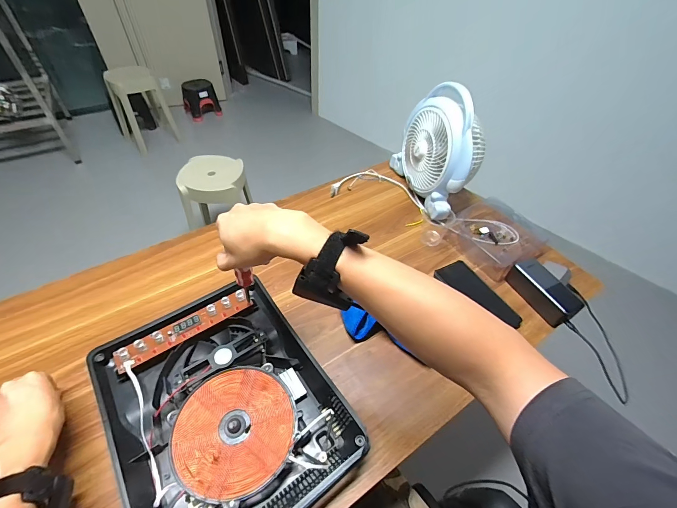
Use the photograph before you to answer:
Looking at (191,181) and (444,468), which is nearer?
(444,468)

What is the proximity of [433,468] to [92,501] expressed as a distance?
1.945 feet

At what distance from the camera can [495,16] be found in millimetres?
1138

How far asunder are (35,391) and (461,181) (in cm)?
79.0

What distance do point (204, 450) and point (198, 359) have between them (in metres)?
0.14

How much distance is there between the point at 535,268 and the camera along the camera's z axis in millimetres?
622

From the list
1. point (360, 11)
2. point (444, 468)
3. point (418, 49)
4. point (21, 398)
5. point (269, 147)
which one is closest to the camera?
point (21, 398)

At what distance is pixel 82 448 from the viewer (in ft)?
1.51

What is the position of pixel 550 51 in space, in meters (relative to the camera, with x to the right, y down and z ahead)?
(0.584, -0.556, 0.897)

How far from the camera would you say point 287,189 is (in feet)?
7.66

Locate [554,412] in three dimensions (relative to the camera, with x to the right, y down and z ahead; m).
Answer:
(0.164, 0.121, 0.248)

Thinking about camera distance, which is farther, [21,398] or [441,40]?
[441,40]

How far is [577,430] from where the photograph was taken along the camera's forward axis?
0.24 meters

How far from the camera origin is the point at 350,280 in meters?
0.32

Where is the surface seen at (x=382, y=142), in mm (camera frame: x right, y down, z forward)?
(287, -726, 2133)

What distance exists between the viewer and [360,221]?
2.621 ft

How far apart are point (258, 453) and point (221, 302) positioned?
23.8 centimetres

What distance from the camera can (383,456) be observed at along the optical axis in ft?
1.50

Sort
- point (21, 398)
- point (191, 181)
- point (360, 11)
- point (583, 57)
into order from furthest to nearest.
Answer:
1. point (360, 11)
2. point (191, 181)
3. point (583, 57)
4. point (21, 398)

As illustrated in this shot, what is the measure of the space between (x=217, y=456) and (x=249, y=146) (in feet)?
7.82

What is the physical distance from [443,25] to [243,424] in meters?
1.67

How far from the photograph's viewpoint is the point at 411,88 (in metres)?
1.75

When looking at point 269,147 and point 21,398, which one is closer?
point 21,398
